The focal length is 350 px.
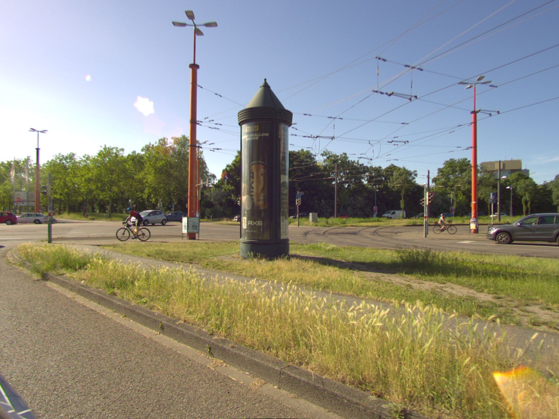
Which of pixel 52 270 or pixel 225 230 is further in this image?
pixel 225 230

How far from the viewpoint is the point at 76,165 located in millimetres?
76549

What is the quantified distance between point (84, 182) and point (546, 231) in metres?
68.1

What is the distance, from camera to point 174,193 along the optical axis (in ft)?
235

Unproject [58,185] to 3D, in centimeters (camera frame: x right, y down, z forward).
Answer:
(-4903, -521, 7624)

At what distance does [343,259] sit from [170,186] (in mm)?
64904

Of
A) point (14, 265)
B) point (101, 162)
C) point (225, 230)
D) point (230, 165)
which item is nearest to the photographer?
point (14, 265)

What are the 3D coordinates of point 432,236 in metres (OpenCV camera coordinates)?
(11.32, 1.98, 26.15)

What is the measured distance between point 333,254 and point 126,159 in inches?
2638

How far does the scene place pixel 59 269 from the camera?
8026mm

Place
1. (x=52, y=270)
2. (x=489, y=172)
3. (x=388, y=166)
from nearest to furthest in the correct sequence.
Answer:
(x=52, y=270) < (x=489, y=172) < (x=388, y=166)

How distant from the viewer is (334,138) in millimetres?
18179

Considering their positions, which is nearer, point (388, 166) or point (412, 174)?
point (412, 174)

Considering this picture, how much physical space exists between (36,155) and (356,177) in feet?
193

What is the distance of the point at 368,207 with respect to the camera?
7704 cm

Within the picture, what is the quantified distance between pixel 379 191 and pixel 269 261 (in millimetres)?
68783

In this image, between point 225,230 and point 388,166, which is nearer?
point 225,230

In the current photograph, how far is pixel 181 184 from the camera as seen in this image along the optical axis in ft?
235

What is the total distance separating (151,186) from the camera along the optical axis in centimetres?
7134

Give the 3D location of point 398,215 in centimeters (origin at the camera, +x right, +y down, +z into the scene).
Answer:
(2264, 116, 6702)

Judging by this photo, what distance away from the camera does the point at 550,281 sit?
6456 millimetres

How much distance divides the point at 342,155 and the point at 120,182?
156 ft

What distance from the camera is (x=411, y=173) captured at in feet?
187
